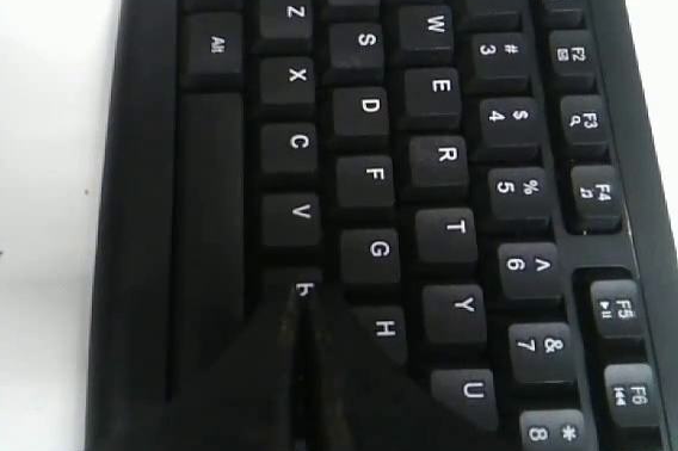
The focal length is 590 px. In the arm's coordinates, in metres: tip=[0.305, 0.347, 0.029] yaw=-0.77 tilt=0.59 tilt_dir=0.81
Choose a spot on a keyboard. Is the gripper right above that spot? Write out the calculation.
Keyboard: at (398, 117)
Spot straight below the gripper: (300, 353)
Offset right in the picture ~ 0.024 m
Offset up in the picture ~ 0.060 m
Picture right, in the arm's axes = (cos(yaw), sin(yaw)) = (cos(-0.77), sin(-0.77)) = (0.718, -0.696)
Picture up, in the arm's axes = (-sin(yaw), cos(yaw)) = (0.696, 0.718)
Move = offset right * picture right + offset up * picture up = 0.024 * (0.718, -0.696) + 0.060 * (0.696, 0.718) = (0.059, 0.026) m
Target = tip + move = (0.305, 0.347) + (0.059, 0.026) = (0.364, 0.373) m
Distance to move = sqrt(0.059**2 + 0.026**2) = 0.064 m
Lined up (within 0.02 m)? 0.064 >= 0.02, so no
